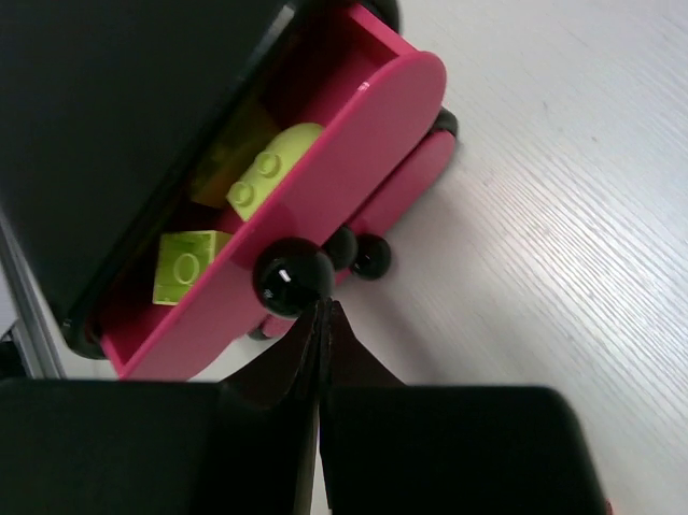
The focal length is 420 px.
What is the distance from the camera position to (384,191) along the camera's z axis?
0.808ft

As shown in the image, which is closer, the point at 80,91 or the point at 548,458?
the point at 548,458

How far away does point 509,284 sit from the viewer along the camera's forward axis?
0.266 m

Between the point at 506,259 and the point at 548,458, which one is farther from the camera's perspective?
the point at 506,259

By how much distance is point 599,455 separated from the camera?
23.6 centimetres

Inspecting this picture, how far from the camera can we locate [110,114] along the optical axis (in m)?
0.162

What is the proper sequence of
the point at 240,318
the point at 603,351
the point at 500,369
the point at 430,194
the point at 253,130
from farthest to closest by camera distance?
the point at 430,194
the point at 500,369
the point at 603,351
the point at 240,318
the point at 253,130

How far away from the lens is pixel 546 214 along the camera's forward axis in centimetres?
26.1

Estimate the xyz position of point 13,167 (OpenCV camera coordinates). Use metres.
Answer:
(-0.149, -0.041, 0.189)

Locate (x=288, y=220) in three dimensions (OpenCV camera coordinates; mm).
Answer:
(-20, -13, 150)

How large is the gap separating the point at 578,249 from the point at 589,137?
6.9cm

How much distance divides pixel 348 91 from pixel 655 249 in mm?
195

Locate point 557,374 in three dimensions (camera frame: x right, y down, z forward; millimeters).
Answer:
(127, 70, 249)

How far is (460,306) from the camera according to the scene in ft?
0.910

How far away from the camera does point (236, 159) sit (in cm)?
15.9

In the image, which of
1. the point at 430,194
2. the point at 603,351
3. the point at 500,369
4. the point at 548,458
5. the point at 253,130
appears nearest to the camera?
the point at 548,458

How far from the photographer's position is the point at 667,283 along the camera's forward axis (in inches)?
9.07

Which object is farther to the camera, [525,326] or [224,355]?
[224,355]

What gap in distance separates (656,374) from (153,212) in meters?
0.265

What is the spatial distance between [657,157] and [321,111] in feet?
0.654

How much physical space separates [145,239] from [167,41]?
72 millimetres

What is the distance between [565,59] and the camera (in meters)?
0.264

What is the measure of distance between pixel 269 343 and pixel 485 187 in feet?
0.659
